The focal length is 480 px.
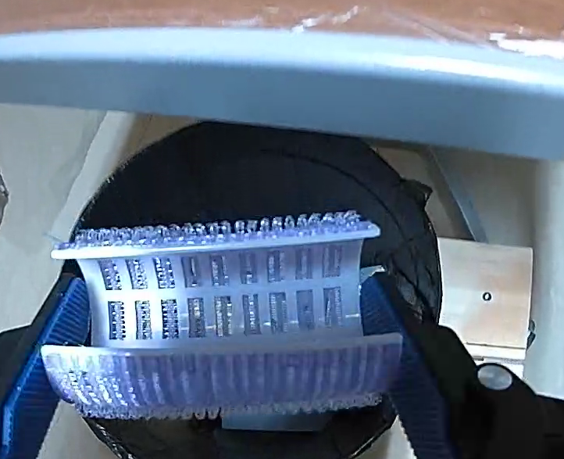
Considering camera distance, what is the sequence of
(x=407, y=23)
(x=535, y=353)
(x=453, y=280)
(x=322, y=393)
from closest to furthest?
1. (x=322, y=393)
2. (x=407, y=23)
3. (x=453, y=280)
4. (x=535, y=353)

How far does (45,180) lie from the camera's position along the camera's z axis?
1.144 meters

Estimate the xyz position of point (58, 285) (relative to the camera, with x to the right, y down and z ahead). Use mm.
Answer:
(-51, 14, 102)

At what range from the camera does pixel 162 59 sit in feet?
0.477

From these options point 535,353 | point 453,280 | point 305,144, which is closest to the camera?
point 305,144

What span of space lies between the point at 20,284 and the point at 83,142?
0.404m

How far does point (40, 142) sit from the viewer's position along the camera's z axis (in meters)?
1.198

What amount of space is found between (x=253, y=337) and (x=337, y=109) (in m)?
0.078

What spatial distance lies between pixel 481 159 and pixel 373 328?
98.8cm

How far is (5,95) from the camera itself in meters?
0.192

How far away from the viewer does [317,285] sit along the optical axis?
109 millimetres

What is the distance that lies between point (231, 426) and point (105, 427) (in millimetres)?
131

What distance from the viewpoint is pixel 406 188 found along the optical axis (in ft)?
0.900

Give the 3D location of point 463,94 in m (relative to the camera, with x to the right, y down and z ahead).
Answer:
(0.053, -0.037, 0.127)

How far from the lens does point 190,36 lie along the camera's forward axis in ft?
0.466

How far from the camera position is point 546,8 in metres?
0.145

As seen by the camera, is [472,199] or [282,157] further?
[472,199]

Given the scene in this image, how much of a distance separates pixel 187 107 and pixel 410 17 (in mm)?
87

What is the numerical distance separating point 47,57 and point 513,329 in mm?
477

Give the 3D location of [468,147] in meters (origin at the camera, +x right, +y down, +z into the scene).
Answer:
(0.062, -0.025, 0.149)

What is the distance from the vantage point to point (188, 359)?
0.281 feet
